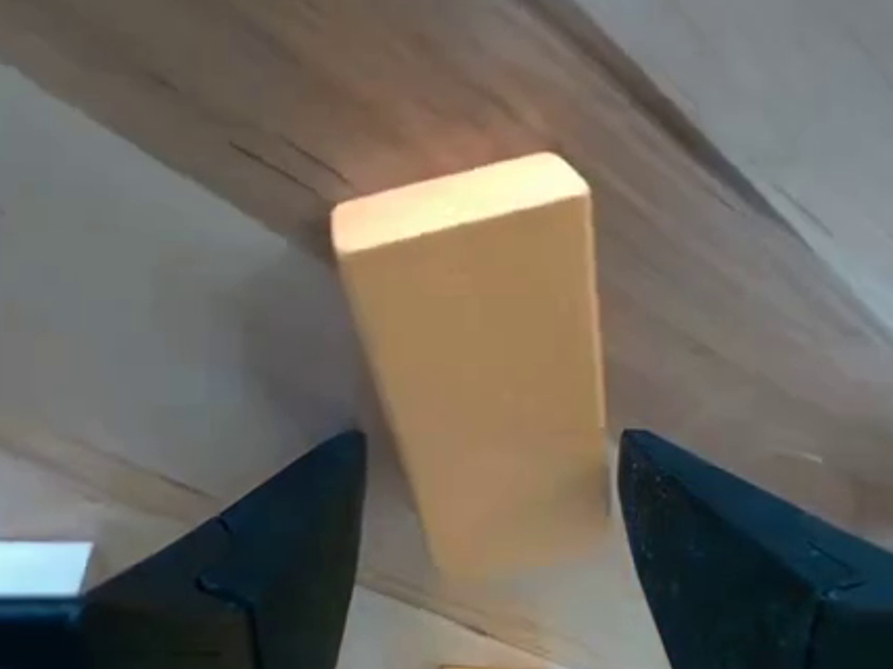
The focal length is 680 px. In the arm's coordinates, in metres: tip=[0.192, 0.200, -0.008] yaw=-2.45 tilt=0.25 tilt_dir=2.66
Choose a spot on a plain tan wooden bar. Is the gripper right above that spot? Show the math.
Plain tan wooden bar: at (465, 245)
Spot straight below the gripper: (499, 456)
Error right in the picture: about -0.008 m
Error up in the picture: about 0.043 m
Picture right, in the arm's axes = (cos(yaw), sin(yaw)) = (cos(-2.45), sin(-2.45)) = (-0.770, -0.638)
Picture up, in the arm's axes = (-sin(yaw), cos(yaw)) = (0.638, -0.770)
Move = error right * picture right + error up * picture up = -0.008 * (-0.770, -0.638) + 0.043 * (0.638, -0.770) = (0.034, -0.028) m
Goal = tip + move = (0.192, 0.200) + (0.034, -0.028) = (0.226, 0.172) m
Distance to move = sqrt(0.034^2 + (-0.028)^2) = 0.044 m
Lined up (within 0.02 m)? 0.044 >= 0.02, so no
